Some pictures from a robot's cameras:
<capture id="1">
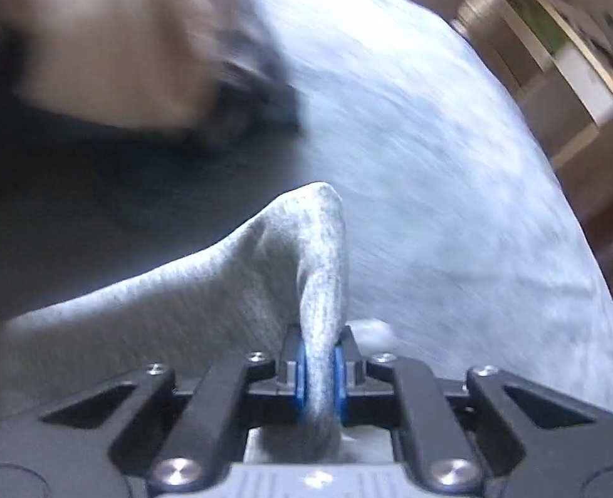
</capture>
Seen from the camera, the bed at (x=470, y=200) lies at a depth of 589 mm.
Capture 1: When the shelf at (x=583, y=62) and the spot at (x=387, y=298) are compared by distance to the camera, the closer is the spot at (x=387, y=298).
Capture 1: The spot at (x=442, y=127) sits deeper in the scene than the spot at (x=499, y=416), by 580 mm.
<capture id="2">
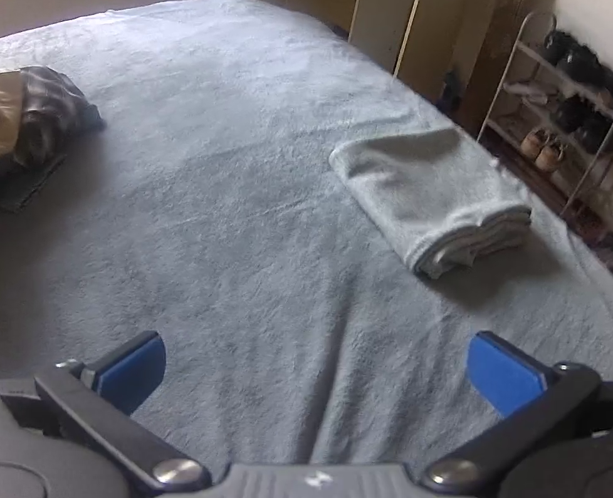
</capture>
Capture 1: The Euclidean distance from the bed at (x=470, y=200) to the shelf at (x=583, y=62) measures 998 mm.
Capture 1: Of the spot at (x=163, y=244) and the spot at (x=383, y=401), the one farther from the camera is the spot at (x=163, y=244).
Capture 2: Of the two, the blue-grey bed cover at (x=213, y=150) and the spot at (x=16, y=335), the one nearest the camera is the spot at (x=16, y=335).
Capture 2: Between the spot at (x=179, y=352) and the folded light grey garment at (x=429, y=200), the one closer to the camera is the spot at (x=179, y=352).
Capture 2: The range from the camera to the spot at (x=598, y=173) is 1499 mm.
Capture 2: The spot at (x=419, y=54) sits 1648 mm from the camera.
